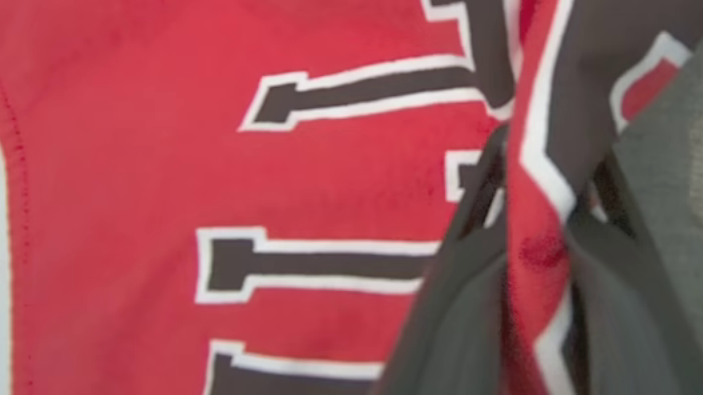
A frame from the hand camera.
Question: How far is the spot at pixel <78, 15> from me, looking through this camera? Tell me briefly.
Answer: Estimated at 19.0 centimeters.

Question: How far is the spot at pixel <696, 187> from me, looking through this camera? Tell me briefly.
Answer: Estimated at 9.7 centimeters.

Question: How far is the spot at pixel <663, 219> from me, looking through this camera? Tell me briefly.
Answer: Estimated at 10.1 centimeters.

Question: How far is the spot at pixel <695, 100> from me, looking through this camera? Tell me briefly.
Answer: Estimated at 9.7 centimeters.

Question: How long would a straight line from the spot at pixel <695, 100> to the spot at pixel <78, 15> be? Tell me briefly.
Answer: Straight line: 16.1 centimeters.

